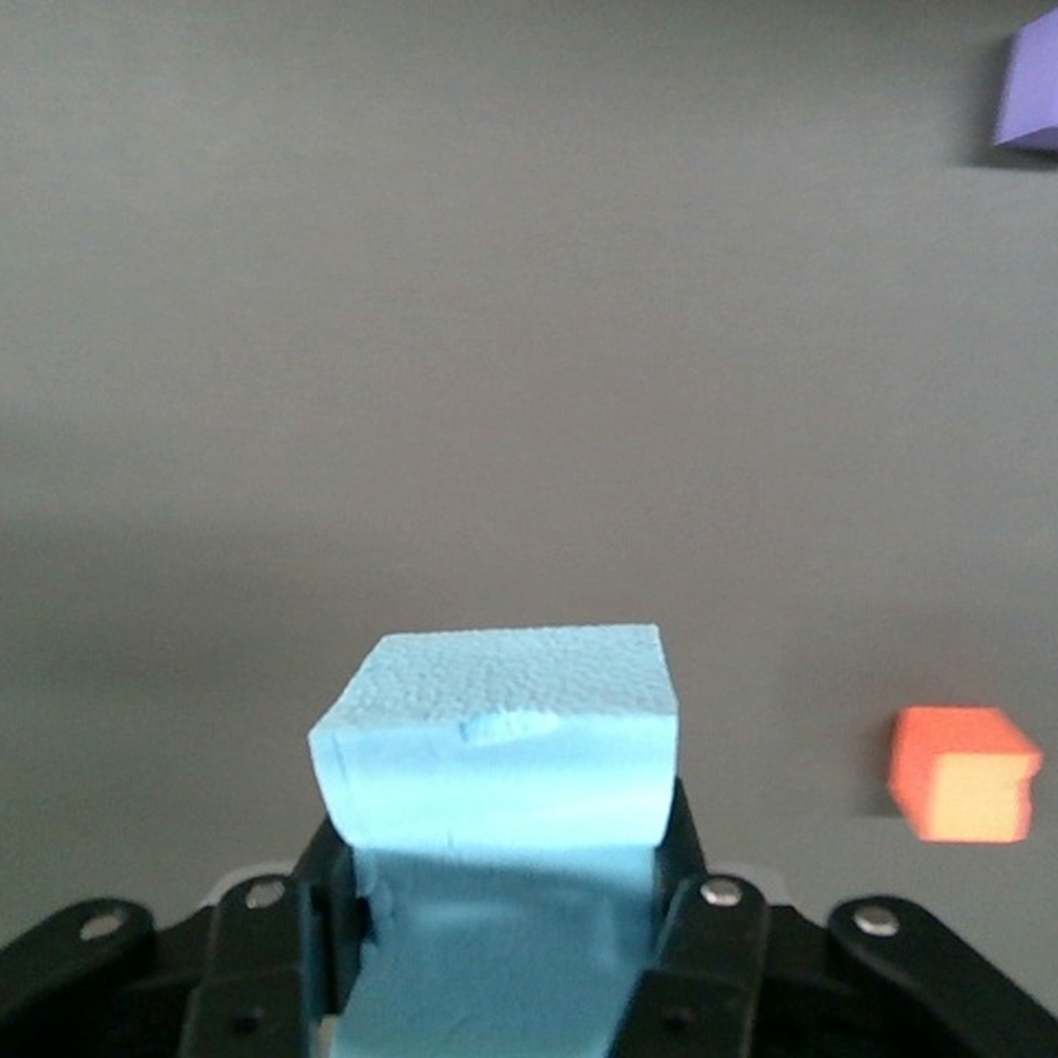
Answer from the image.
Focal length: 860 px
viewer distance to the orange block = 51.8 cm.
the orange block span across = 8.7 cm.
